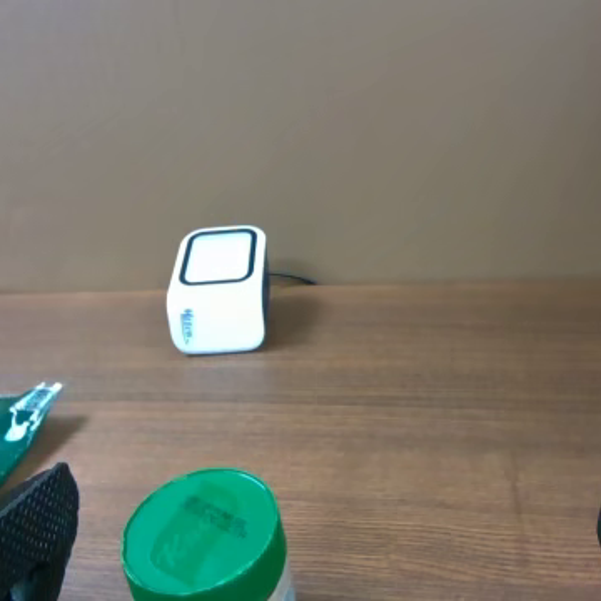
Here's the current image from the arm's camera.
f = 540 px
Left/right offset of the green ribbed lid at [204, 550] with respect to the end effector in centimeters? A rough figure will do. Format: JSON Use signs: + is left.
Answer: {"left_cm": 5}
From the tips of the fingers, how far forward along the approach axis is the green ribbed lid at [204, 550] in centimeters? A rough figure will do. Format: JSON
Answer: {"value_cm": 8}
